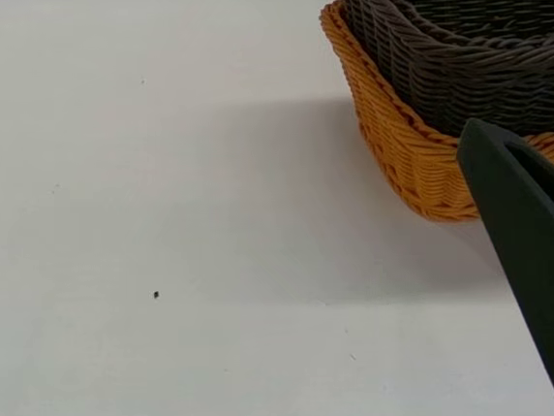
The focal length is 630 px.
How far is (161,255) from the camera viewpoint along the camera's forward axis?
38.6cm

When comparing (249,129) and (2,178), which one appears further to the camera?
(249,129)

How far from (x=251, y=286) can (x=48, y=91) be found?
0.263 metres

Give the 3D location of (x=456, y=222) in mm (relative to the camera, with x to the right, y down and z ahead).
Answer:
(114, 9, 425)

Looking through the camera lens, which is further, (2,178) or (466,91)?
(2,178)

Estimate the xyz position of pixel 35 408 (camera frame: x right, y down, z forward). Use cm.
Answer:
(-12.2, 10.1, 30.7)

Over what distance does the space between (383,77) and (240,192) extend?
0.120 m

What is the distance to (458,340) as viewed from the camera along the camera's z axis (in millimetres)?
359

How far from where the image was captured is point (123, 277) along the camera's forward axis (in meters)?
0.371

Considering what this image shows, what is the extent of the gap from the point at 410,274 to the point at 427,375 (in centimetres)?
6.7

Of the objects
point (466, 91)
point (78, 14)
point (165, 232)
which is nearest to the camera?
point (466, 91)

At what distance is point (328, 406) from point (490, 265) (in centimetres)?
14.3

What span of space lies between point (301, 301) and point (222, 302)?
46 millimetres

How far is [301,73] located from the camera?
54.4 cm

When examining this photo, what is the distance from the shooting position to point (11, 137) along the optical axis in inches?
18.07

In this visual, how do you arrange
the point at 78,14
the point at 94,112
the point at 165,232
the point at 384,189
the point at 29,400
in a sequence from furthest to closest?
the point at 78,14 → the point at 94,112 → the point at 384,189 → the point at 165,232 → the point at 29,400

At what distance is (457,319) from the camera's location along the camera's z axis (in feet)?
1.211

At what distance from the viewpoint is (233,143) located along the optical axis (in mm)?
469

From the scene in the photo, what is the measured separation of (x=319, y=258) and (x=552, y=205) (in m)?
0.293

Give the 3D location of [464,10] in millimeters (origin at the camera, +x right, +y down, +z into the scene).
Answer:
(140, -150, 488)

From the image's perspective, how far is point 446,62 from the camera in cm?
32.9

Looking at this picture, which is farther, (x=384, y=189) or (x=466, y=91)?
(x=384, y=189)

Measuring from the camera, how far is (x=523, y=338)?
36.3 centimetres
